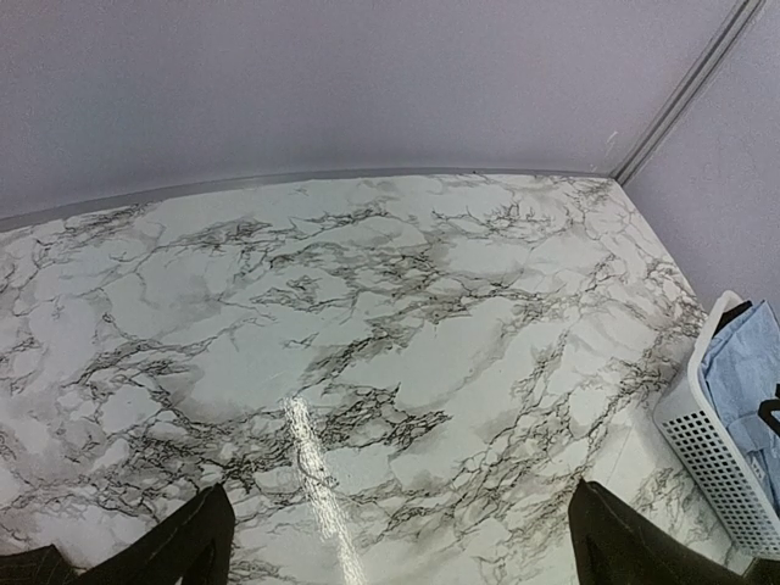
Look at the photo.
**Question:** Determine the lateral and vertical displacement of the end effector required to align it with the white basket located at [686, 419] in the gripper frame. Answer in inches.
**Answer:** The in-plane displacement from the gripper axis to the white basket located at [686, 419] amounts to 12.4 in right and 7.2 in down.

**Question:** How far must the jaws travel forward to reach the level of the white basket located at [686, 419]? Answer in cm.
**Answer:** Looks like 21.3 cm.

